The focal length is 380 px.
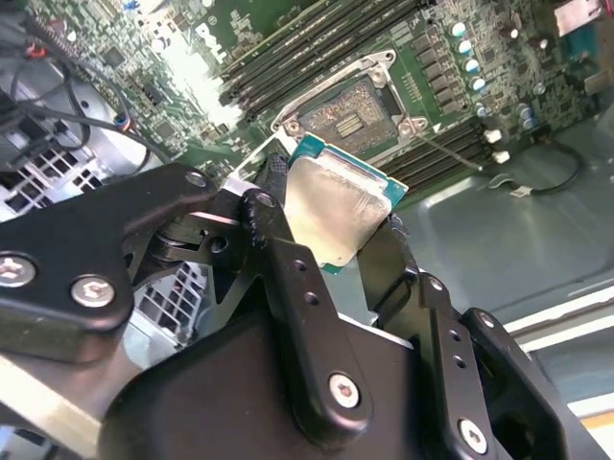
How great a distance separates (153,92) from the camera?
0.907 ft

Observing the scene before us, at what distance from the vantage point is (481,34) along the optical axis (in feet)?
0.820

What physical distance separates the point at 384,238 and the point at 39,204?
0.823ft

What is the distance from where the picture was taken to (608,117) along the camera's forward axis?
228 mm

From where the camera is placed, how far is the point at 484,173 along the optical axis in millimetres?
304

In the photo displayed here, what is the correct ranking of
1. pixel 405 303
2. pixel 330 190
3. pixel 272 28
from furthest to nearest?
pixel 272 28
pixel 330 190
pixel 405 303

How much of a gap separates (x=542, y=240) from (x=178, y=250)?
0.736 ft

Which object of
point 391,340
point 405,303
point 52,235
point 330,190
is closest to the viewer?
point 52,235

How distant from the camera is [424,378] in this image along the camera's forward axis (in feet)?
0.267

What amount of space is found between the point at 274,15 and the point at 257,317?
0.230m

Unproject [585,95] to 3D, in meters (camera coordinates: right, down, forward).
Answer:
(0.201, -0.096, 0.270)

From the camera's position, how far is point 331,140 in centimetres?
29.2

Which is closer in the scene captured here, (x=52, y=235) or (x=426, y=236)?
(x=52, y=235)

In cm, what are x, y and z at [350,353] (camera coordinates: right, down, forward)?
(0.8, 2.3, 7.0)

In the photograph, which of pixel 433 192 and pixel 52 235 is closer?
pixel 52 235

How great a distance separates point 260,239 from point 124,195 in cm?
3.2

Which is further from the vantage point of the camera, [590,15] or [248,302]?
[590,15]

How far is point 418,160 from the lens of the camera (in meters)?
0.302

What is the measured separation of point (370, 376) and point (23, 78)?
0.326 metres

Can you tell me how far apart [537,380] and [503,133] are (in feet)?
0.784

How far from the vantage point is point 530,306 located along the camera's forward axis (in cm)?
20.2

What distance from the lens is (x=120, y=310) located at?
0.199 ft

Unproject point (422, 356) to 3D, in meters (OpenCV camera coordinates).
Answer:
(0.027, 0.030, 0.088)
